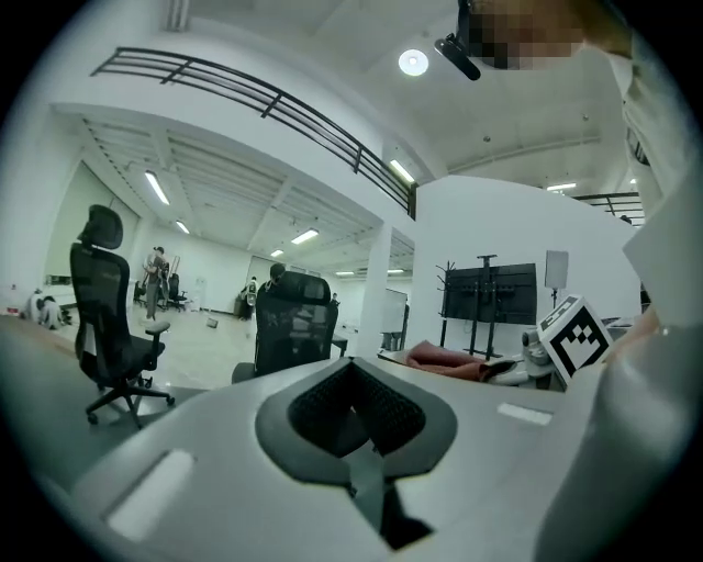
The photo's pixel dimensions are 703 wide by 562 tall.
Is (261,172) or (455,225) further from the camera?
(455,225)

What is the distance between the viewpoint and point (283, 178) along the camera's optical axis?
2.074 meters

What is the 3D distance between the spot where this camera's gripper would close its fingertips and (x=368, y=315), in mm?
2299

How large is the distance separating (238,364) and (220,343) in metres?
3.257

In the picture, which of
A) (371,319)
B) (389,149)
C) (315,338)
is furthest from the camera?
(389,149)

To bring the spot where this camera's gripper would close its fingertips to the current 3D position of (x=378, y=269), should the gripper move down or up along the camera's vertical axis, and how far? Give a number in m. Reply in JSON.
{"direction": "up", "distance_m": 0.164}

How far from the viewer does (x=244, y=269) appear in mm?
5326

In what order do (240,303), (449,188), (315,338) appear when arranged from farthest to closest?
(240,303)
(449,188)
(315,338)

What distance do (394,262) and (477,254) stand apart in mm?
2913

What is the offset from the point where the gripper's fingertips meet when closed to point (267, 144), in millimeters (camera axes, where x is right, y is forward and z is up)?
(-862, 1214, 1415)

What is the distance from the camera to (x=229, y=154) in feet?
5.064

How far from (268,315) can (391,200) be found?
2593 millimetres

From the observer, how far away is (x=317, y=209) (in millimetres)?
2843

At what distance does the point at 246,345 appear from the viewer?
304.1cm

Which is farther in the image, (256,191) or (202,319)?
(202,319)

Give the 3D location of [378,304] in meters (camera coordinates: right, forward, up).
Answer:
(0.395, 2.351, -0.399)

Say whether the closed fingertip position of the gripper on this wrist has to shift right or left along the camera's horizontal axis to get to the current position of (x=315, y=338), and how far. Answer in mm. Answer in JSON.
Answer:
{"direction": "left", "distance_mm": 221}

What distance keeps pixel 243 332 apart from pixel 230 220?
9.471 feet

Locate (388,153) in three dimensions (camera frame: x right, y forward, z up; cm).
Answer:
(94.4, 358.1, 314.4)

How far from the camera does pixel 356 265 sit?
5.149m

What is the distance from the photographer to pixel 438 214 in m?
2.750

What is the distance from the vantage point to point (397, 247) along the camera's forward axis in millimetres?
3989

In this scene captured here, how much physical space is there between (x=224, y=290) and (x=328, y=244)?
13.044 feet

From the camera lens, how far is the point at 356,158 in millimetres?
2322

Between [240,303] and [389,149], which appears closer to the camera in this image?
[389,149]

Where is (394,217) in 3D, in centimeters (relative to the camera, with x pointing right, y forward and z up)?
(73.9, 266.1, 99.9)

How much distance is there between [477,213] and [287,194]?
3091 mm
